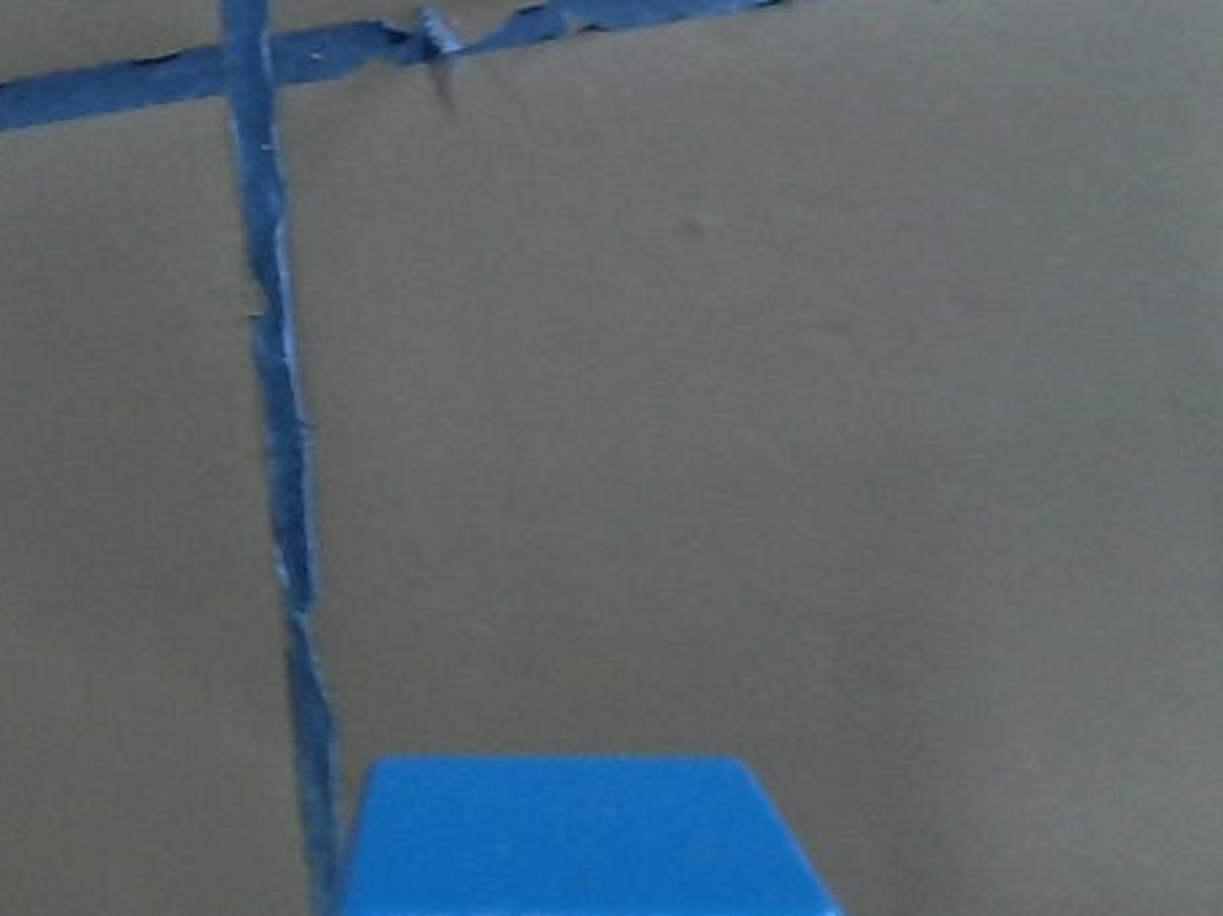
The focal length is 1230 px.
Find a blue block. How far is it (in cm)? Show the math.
Location: (527, 895)
Endpoints: (340, 899), (831, 899)
Size in pixels = 831 − 340 = 491 px
Physical size ≈ 3.8 cm
Distance from the camera = focal length × physical size / size in pixels = 1230 × 3.8 / 491 = 9.5 cm
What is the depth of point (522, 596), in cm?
22.3
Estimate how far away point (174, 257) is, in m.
0.238
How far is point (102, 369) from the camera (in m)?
0.241
